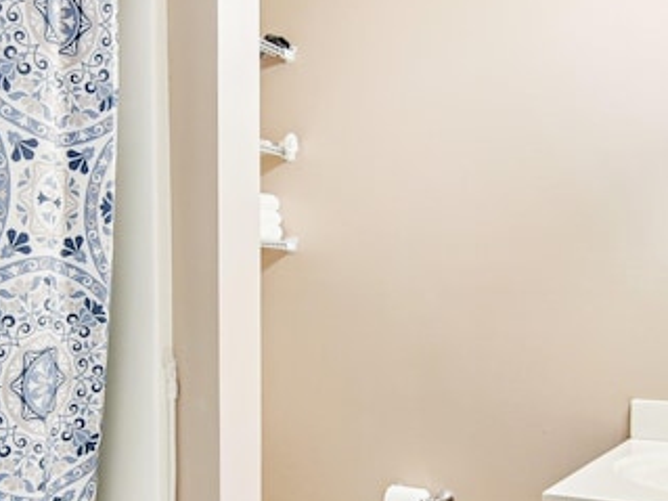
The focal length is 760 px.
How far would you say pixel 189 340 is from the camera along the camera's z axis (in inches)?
50.7

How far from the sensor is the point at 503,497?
2352 millimetres

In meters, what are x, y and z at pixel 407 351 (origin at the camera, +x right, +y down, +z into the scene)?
(0.25, 0.35, 2.58)

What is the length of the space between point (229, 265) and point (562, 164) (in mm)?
1406

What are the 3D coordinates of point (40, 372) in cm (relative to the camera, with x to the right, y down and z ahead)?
(-46, 19, 114)

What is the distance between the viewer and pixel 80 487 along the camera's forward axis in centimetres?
120

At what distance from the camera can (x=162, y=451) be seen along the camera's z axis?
1264 millimetres

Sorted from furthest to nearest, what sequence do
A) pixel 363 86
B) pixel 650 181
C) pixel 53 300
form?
pixel 363 86 → pixel 650 181 → pixel 53 300

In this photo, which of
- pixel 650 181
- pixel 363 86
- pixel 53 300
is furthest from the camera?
pixel 363 86

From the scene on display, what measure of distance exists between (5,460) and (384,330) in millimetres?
1686

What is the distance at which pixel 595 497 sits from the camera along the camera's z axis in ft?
5.34

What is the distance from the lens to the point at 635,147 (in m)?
2.28

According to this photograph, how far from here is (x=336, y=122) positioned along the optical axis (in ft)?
9.14

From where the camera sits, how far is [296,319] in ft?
9.26

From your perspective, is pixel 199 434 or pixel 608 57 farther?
pixel 608 57

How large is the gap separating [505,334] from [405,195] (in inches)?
22.9

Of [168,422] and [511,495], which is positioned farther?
[511,495]

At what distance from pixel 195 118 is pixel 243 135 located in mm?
90

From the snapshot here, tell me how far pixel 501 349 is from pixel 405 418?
1.35 ft

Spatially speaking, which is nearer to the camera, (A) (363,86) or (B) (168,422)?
(B) (168,422)

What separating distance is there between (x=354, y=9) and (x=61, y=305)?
1.92 metres

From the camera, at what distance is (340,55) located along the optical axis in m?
2.81

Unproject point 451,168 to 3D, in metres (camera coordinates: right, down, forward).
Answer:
(0.38, -0.26, 2.55)
